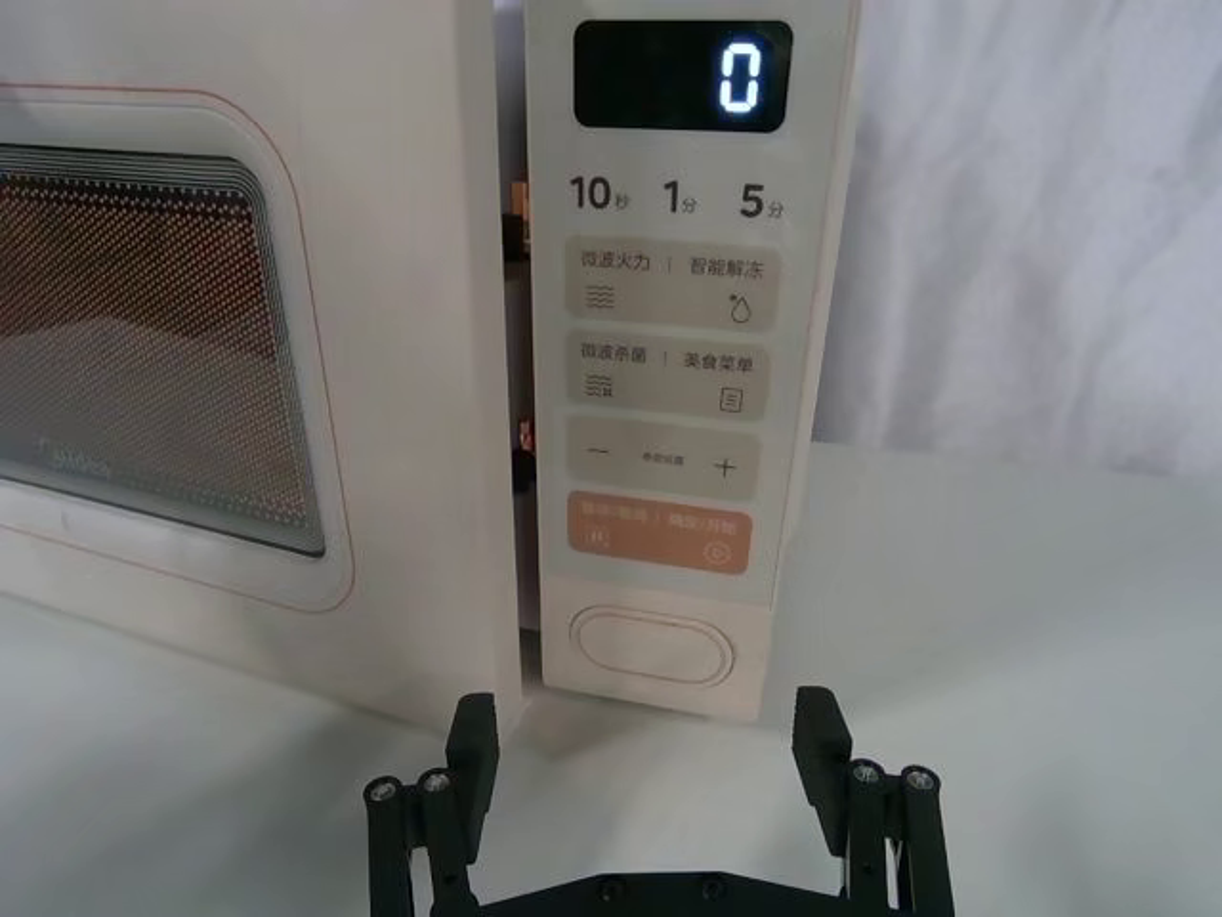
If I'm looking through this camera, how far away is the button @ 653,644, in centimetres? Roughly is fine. 26 cm
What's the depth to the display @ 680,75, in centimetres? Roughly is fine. 18 cm
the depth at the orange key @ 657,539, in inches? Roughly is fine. 9 in
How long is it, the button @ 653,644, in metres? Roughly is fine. 0.06 m
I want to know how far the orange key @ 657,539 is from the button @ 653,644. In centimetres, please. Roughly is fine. 4 cm
